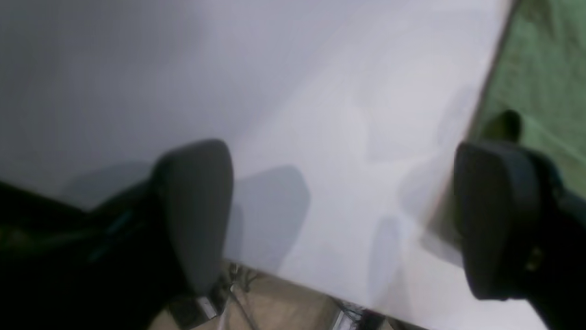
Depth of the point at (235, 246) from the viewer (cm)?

It's about 18.3 cm away.

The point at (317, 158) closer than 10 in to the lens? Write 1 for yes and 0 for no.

1

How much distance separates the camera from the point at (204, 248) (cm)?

Close to 9.4 cm.

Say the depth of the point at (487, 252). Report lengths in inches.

Its depth is about 3.0 in.

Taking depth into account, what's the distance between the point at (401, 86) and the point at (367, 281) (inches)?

That's roughly 4.1 in.

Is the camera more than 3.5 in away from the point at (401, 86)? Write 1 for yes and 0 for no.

1

